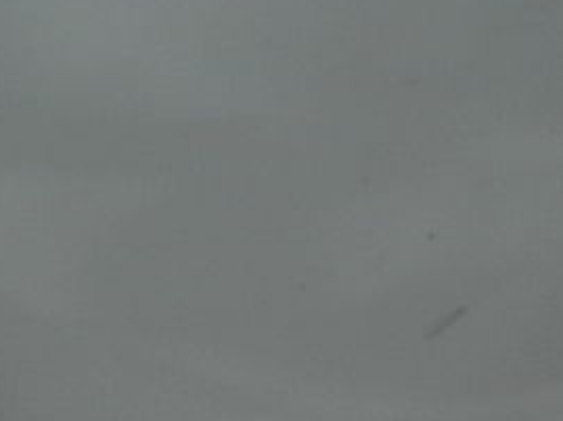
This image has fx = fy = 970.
In camera coordinates, the surface at (5, 220) has a depth of eighteen centimetres.
The image puts the surface at (425, 122) at a depth of eighteen centimetres.
The surface at (204, 306) lies at a distance from the surface at (425, 122) of about five centimetres.
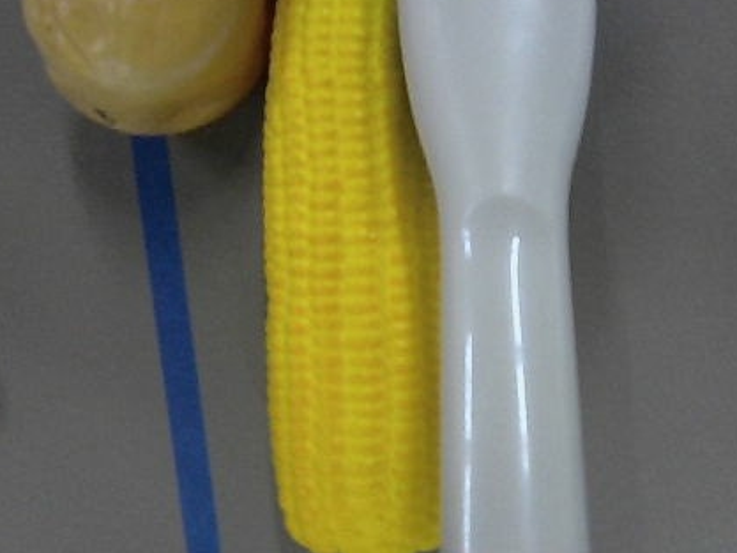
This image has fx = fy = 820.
In camera coordinates, the surface at (145, 453) has a depth of twenty-four centimetres.
The image puts the surface at (732, 322) at a depth of twenty-two centimetres.
The surface at (495, 405) lies at a distance from the surface at (732, 322) of about eleven centimetres.
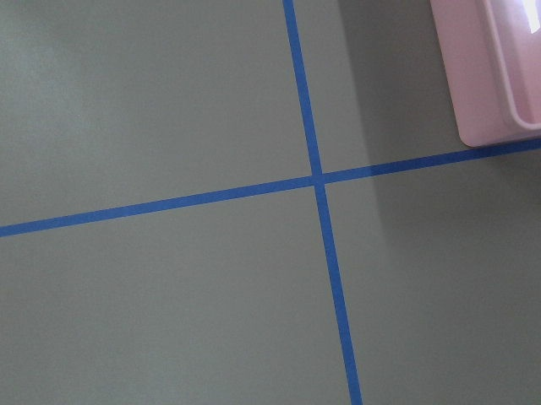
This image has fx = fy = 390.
In camera coordinates, the surface at (125, 288) has a depth of thirty-seven centimetres.
The image puts the surface at (352, 62) at a depth of thirty-eight centimetres.
The surface at (494, 376) lies at a distance from the surface at (526, 45) of about thirty-one centimetres.
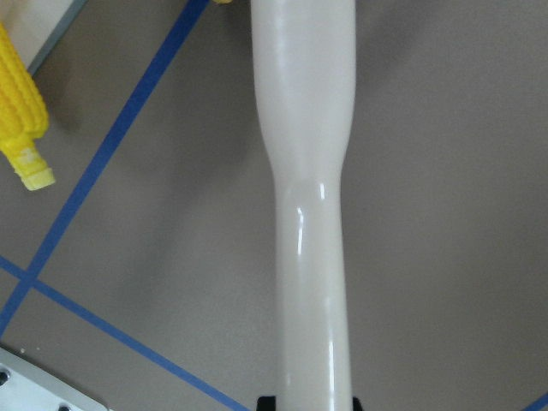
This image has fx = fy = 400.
In camera coordinates, the surface at (210, 53) has a depth of twenty-four centimetres.
The image puts the surface at (131, 272) at a depth of thirty centimetres.
The surface at (371, 215) lies at a distance from the surface at (131, 272) of about eighteen centimetres.
